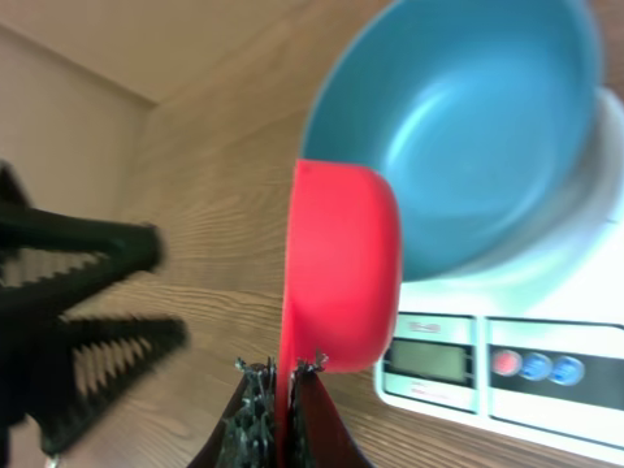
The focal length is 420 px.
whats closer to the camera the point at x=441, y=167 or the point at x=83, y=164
The point at x=441, y=167 is closer to the camera.
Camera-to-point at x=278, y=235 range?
The camera is 44.5 centimeters from the point at x=278, y=235.
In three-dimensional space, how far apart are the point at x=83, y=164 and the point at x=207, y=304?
My estimate is 51.1 centimeters.
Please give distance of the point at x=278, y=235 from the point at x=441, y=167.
Somewhere around 21.2 centimeters.
